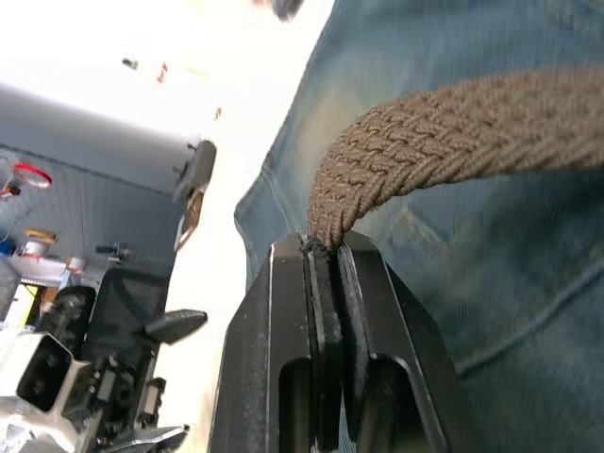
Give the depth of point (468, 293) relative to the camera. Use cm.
13.1 cm
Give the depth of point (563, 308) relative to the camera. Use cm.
10.3 cm
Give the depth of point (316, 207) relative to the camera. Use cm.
8.3 cm
